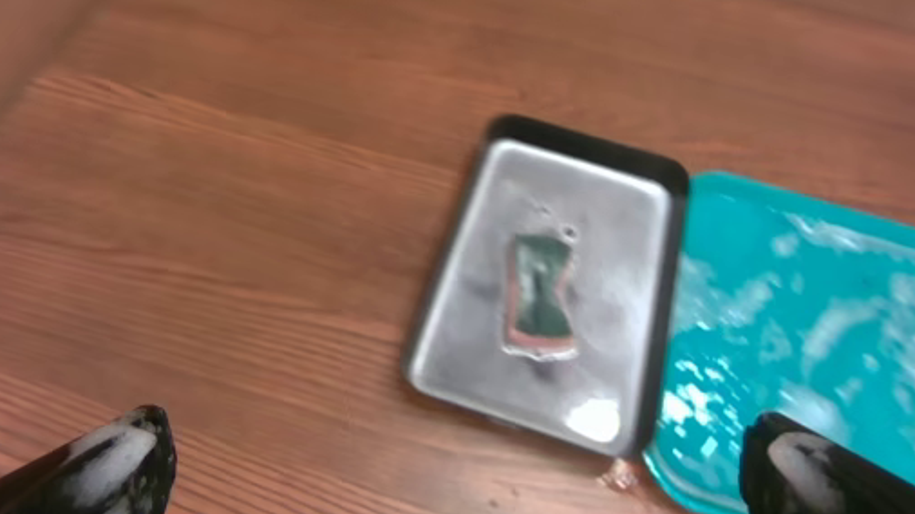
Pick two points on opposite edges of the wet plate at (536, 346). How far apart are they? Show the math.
Actual size ≈ 18.8 cm
Edge pixels: (448, 245), (663, 315)
Size in the image = √((663 − 448)² + (315 − 245)²) = 226 px
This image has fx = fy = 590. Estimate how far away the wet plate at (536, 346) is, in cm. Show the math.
Distance = focal length × actual size ÷ size in the image = 590 × 18.8 ÷ 226 = 49.1 cm
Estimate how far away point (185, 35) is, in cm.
61.6
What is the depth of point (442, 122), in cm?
57.8
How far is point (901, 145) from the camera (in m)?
0.605
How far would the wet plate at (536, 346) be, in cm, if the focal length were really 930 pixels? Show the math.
Distance = focal length × actual size ÷ size in the image = 930 × 18.8 ÷ 226 = 77.4 cm
